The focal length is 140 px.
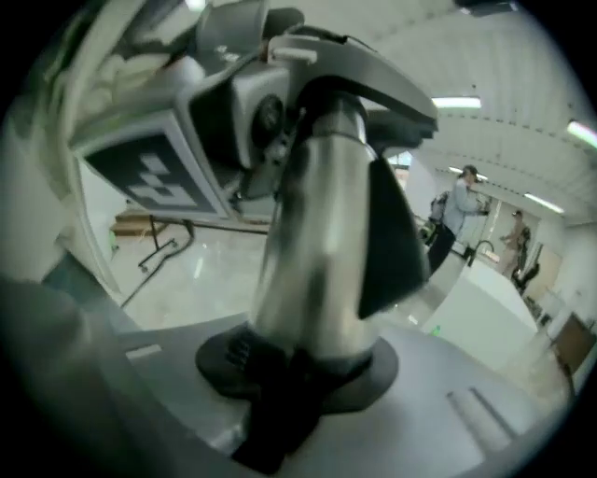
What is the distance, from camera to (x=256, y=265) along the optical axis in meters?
1.247

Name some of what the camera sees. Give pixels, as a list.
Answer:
- close-up metal tube [318, 215]
